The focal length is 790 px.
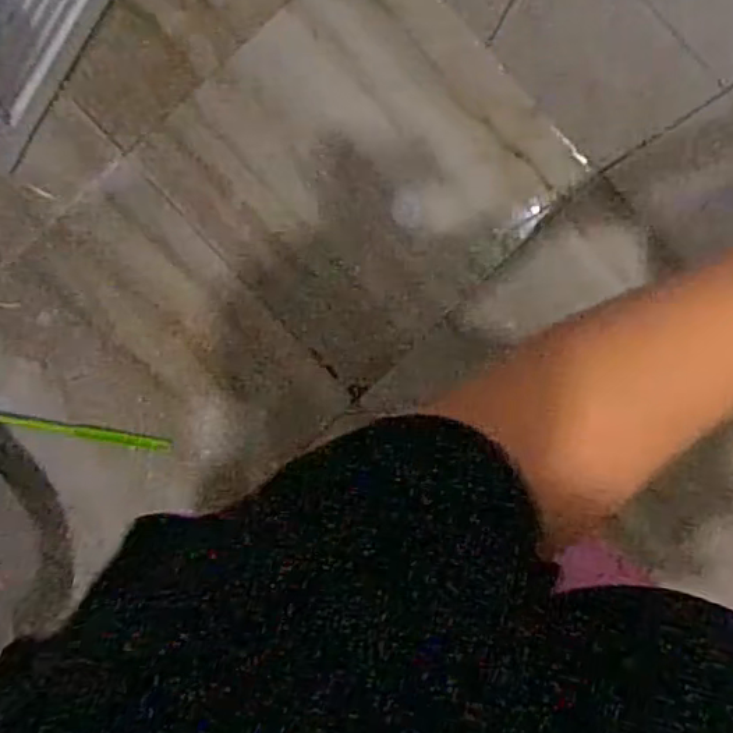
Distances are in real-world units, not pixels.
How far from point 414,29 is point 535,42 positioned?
185 mm

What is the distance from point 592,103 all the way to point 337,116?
0.38 metres

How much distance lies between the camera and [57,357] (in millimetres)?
1219

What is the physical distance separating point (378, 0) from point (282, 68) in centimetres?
17.3

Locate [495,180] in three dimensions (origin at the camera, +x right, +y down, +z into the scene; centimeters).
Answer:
(20.2, -29.3, 125.5)

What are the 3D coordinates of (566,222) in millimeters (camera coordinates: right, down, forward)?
(299, -216, 1195)

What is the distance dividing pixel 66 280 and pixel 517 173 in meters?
0.71

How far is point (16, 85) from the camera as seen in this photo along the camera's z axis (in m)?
1.02

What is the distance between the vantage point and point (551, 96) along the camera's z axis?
3.863 ft

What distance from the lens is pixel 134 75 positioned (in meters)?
1.24

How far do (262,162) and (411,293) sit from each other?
30.9cm

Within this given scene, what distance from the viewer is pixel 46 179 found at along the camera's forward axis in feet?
3.83

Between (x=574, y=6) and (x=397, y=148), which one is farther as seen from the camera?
(x=397, y=148)

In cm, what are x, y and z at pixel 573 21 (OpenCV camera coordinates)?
(28.6, -47.8, 111.2)

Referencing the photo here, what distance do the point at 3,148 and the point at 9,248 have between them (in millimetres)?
139

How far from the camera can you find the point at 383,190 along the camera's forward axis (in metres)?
1.26

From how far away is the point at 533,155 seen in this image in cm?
121.9

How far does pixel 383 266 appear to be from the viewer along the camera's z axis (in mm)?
1260

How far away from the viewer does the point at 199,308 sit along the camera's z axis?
1.25 m

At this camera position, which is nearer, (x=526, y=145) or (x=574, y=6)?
(x=574, y=6)
